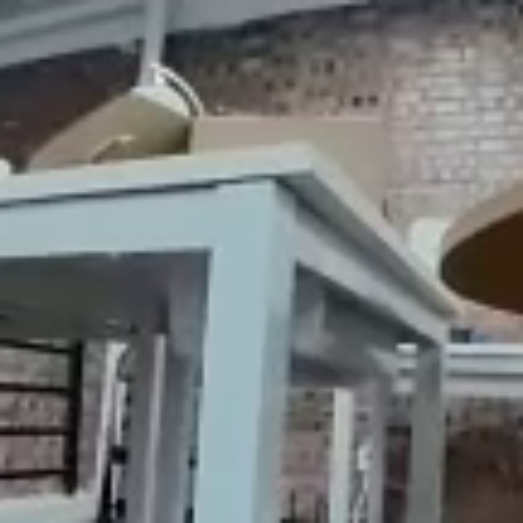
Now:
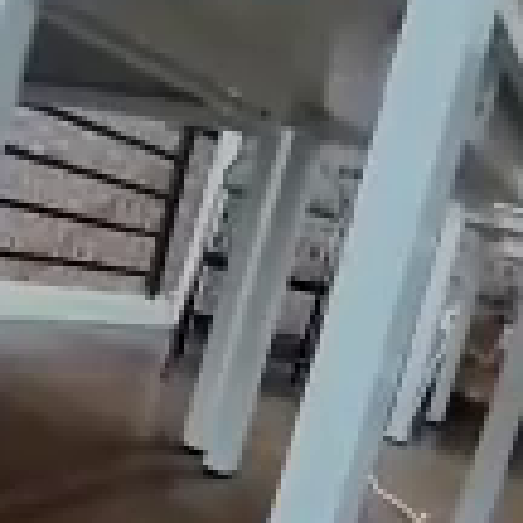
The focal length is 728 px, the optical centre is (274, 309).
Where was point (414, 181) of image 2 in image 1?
[243, 429]
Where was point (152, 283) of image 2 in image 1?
[68, 479]
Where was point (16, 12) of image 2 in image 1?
out of view
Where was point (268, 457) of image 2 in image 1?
out of view
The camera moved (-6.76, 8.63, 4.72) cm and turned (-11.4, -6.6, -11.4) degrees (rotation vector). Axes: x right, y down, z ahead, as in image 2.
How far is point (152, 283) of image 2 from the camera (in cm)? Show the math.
Same point in image 1: (68, 479)
Lens distortion: too large to triangulate
Depth by eye ≈ 333.0 cm
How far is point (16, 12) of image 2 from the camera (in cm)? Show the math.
Same point in image 1: out of view, so can't triangulate
Depth by eye ≈ 72.5 cm
